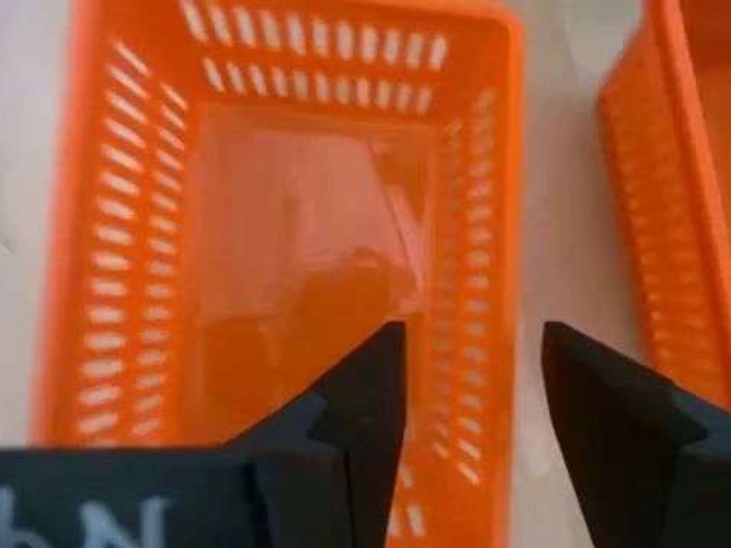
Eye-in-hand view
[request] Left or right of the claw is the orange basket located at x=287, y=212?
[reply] left
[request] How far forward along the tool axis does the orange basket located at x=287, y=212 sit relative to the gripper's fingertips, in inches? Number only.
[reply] 3.5
